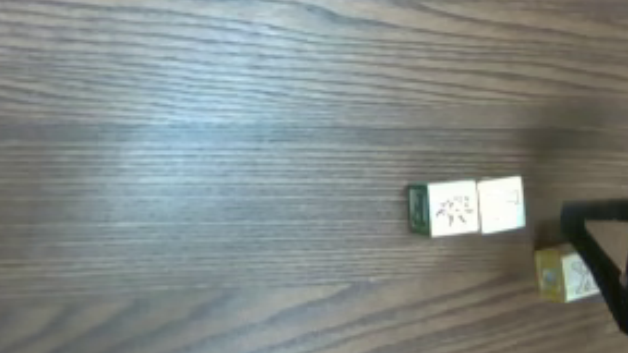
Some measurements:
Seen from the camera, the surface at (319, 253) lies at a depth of 40.3 centimeters.
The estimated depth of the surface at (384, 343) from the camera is 41.4 centimeters.
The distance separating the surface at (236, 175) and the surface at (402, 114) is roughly 10.3 centimeters.
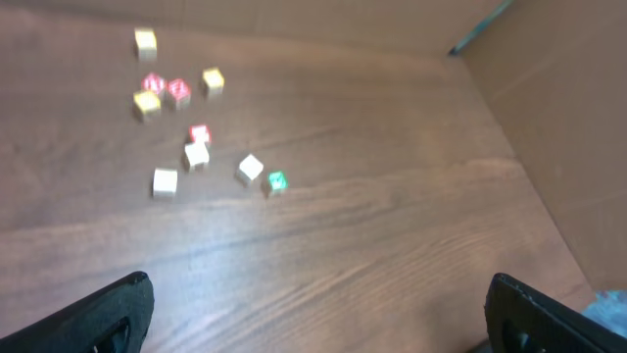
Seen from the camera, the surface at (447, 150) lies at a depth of 82.1 centimeters.
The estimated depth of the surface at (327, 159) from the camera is 63.9 centimeters.
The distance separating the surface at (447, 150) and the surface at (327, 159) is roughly 36.7 centimeters.
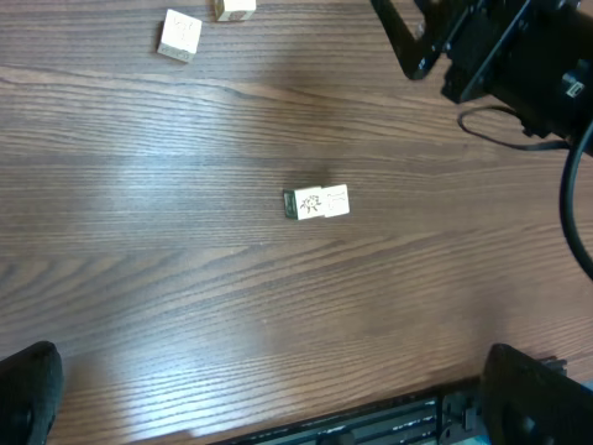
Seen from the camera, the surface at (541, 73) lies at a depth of 22.9 centimeters.
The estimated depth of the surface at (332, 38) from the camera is 43.2 centimeters.
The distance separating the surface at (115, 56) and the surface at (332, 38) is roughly 22.4 centimeters.
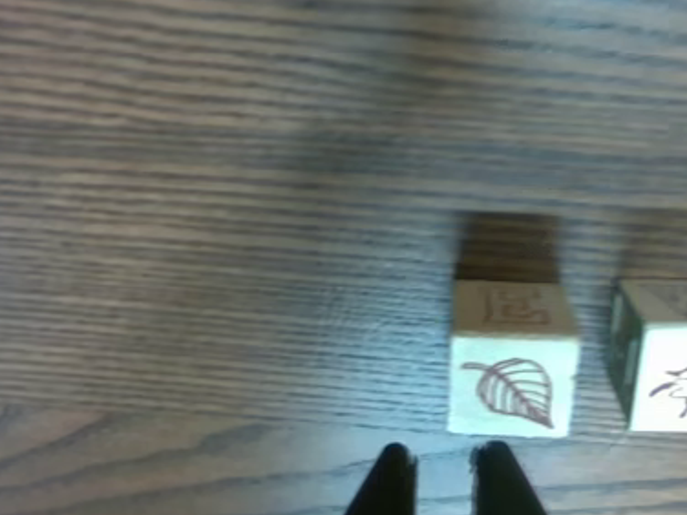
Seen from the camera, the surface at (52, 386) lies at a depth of 19.9 centimeters.
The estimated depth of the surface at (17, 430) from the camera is 20.9 centimeters.
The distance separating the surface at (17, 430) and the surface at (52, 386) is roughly 2.4 centimeters.
